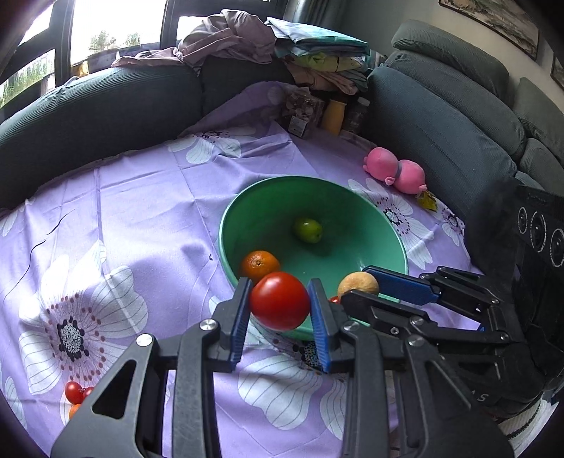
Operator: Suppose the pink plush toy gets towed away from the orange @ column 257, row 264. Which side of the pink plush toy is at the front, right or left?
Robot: right
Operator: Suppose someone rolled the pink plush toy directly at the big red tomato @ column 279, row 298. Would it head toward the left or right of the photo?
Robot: left
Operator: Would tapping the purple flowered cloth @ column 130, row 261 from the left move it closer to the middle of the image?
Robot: yes
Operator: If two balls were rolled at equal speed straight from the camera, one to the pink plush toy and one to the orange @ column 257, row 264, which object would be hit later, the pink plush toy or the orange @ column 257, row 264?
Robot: the pink plush toy
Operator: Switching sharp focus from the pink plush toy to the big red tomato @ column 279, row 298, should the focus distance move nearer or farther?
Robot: nearer
